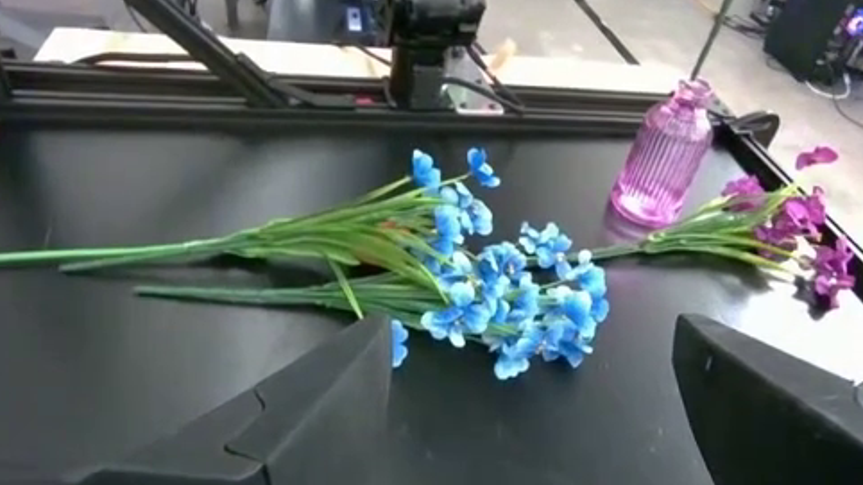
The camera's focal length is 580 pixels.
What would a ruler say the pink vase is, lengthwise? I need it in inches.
About 5.2 inches.
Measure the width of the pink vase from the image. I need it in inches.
Around 2.2 inches across.
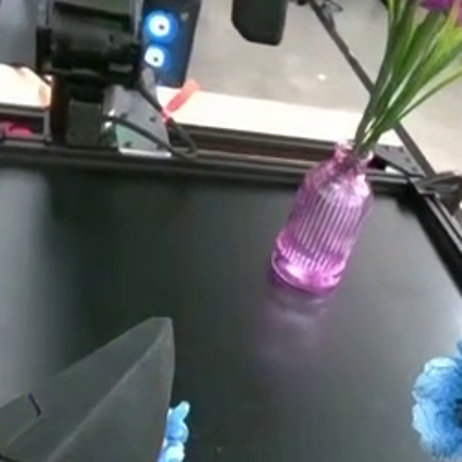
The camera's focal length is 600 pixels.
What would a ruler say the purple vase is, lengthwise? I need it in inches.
About 4.9 inches.
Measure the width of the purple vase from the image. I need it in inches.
Around 2.3 inches across.
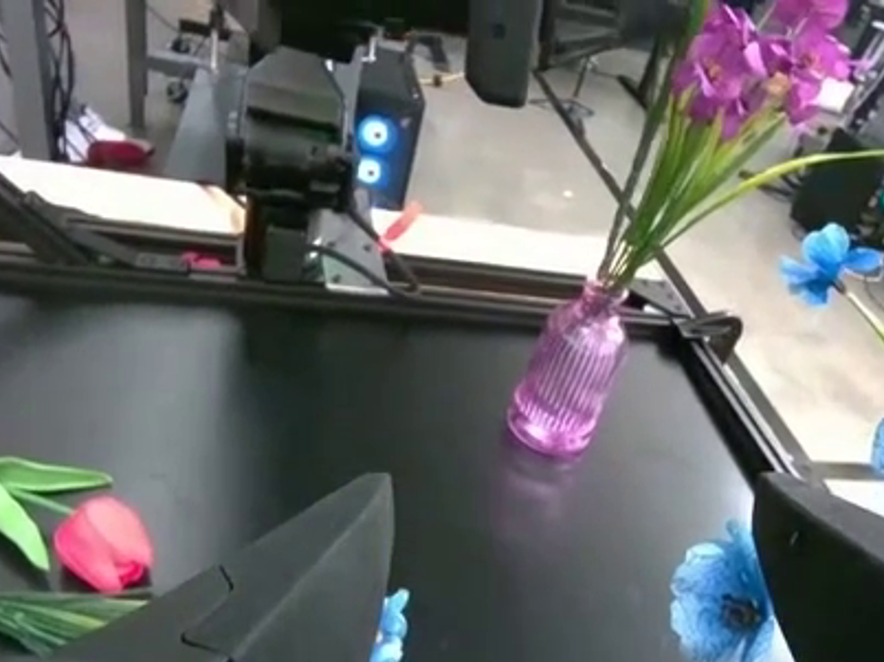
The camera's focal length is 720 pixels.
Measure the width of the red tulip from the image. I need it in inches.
Around 1.9 inches across.
